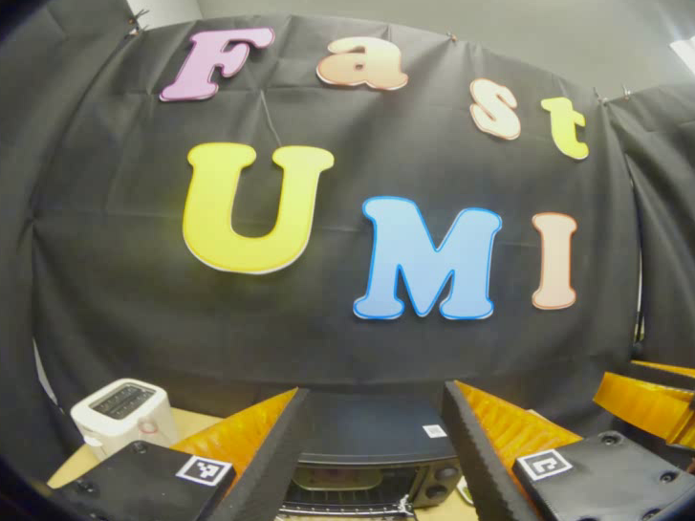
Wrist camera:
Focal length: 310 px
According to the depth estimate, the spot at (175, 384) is 0.635m from the camera.
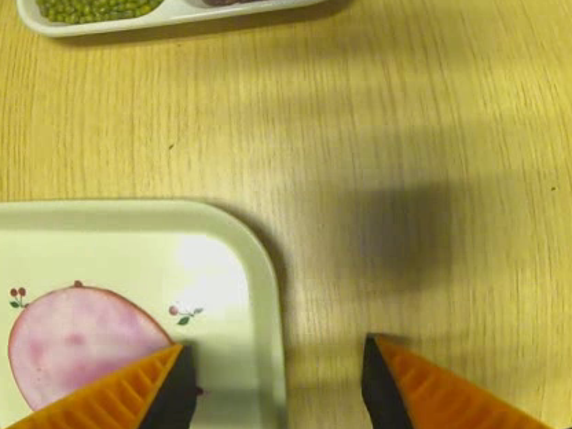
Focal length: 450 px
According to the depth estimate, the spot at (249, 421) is 0.143m from the camera.
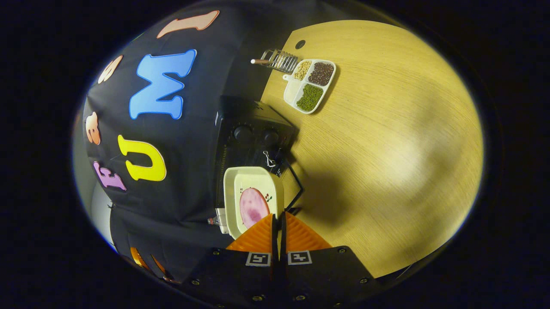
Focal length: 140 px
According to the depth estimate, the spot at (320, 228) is 0.251m from the camera.
